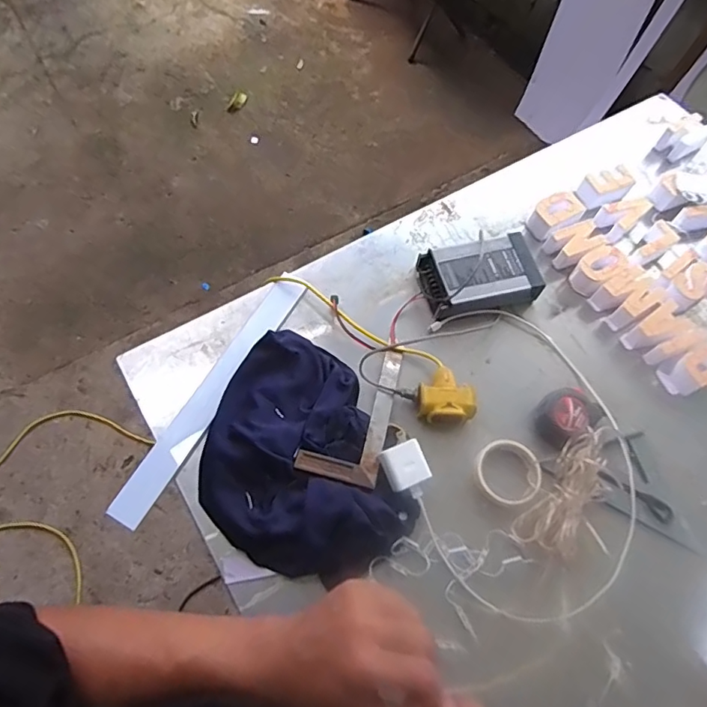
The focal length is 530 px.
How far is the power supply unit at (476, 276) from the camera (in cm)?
85.6
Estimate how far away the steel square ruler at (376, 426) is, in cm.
77.3
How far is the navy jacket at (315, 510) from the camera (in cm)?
73.3
